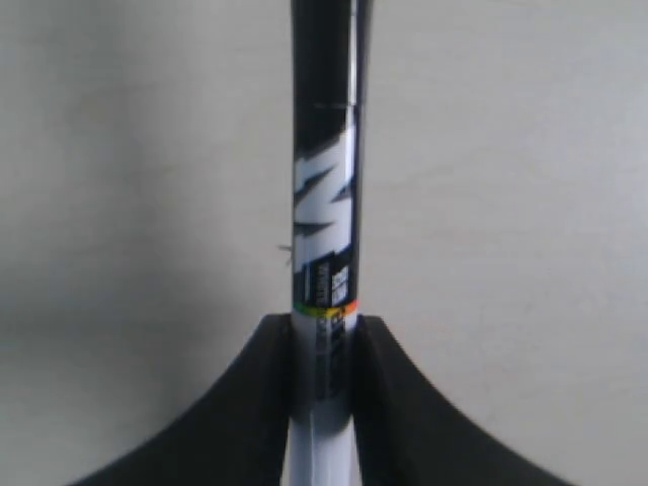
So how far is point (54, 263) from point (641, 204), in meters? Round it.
0.16
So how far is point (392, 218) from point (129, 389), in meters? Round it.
0.09
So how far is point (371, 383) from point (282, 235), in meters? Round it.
0.05
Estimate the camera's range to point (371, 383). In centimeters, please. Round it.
9
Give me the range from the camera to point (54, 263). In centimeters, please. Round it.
13
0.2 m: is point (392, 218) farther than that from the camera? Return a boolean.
False
